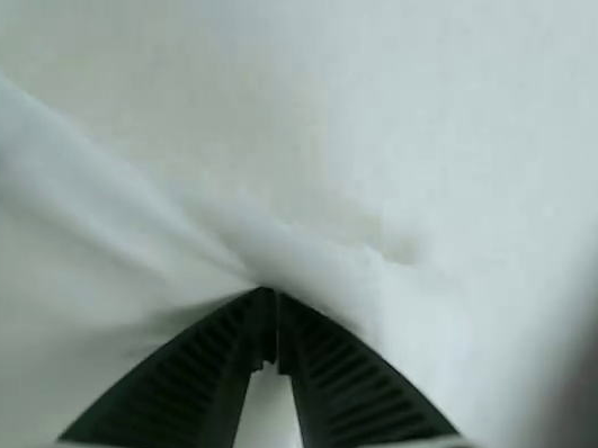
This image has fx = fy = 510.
estimated depth of the spot at x=117, y=27 (centimeters) = 11.1
the spot at x=507, y=163 depth (centimeters) = 12.1
distance camera to the spot at x=178, y=25 (centimeters) = 11.1
true distance the spot at x=117, y=27 to the spot at x=47, y=304 (centimeters) = 6.5
